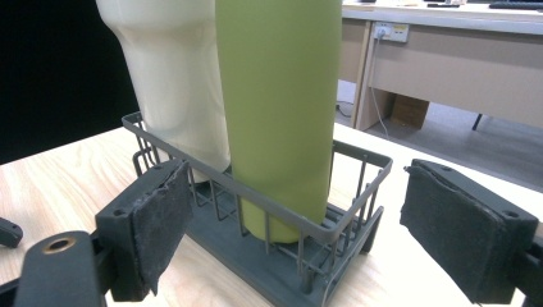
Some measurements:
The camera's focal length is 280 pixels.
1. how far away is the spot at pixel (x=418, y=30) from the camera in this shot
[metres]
Depth: 1.386 metres.
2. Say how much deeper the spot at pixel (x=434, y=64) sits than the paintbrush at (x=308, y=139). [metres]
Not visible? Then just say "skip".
skip
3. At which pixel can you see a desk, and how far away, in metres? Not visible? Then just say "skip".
(x=448, y=58), 1.354 metres
